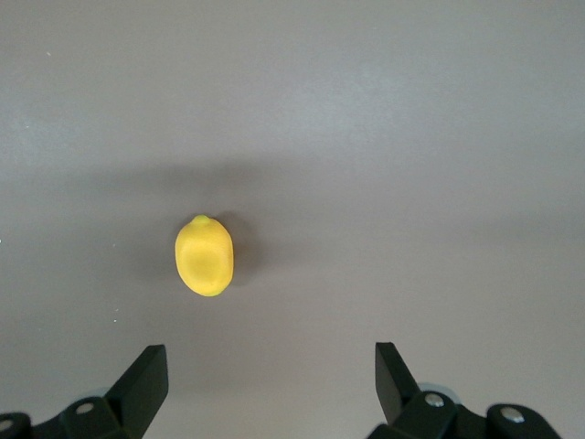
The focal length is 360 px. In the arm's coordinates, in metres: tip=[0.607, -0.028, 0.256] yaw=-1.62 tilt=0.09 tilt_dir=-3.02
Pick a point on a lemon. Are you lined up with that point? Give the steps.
Lemon: pixel (204, 247)
Spot straight below the gripper: (280, 227)
Offset right in the picture ≈ -0.077 m
Offset up in the picture ≈ -0.008 m
Picture right, in the arm's axes = (cos(yaw), sin(yaw)) = (cos(-1.62), sin(-1.62)) = (-0.049, -0.999)
Picture up, in the arm's axes = (-sin(yaw), cos(yaw)) = (0.999, -0.049)
Move = offset right · picture right + offset up · picture up = -0.077 · (-0.049, -0.999) + (-0.008) · (0.999, -0.049) = (-0.004, 0.077) m
Goal = tip + move = (0.607, -0.028) + (-0.004, 0.077) = (0.603, 0.049) m
Distance to move = √((-0.004)² + 0.077²) = 0.077 m
Lined up (within 0.02 m)? 0.077 ≥ 0.02, so no
